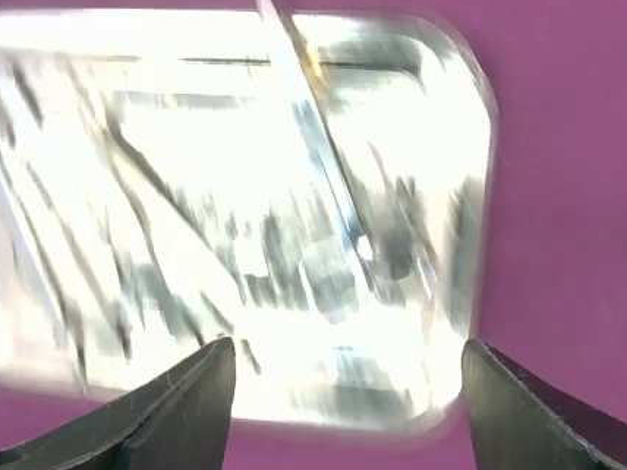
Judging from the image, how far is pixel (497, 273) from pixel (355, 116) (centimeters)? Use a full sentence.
Taking depth into account, pixel (497, 273) and pixel (355, 116) are 8.3 cm apart.
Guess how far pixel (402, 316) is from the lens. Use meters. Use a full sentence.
Measured from the camera, pixel (402, 316) is 0.233 m away.
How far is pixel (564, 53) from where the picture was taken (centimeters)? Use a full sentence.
From the lens, pixel (564, 53) is about 20.7 cm away.
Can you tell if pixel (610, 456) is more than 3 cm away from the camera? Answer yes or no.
yes
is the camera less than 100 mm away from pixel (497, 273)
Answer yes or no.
no
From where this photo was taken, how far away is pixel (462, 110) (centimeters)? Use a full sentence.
The camera is separated from pixel (462, 110) by 21.6 cm.
